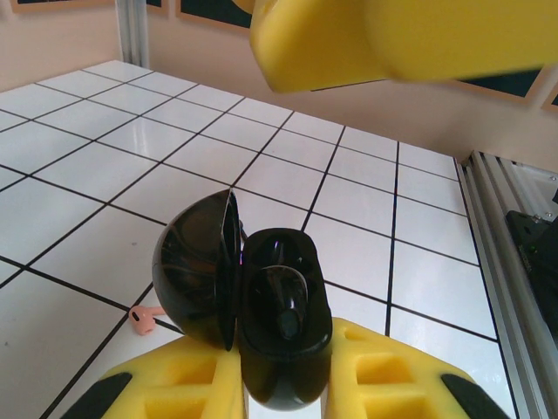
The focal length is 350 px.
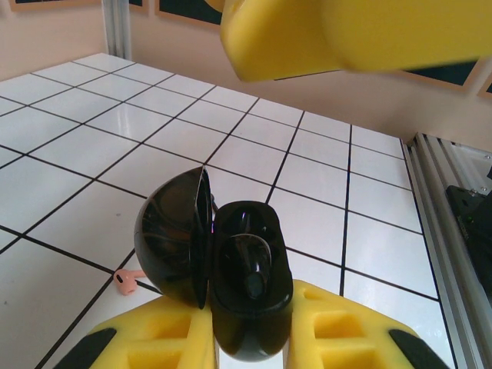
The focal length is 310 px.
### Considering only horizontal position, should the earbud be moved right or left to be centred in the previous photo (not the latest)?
Right.

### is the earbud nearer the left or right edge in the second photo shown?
Left.

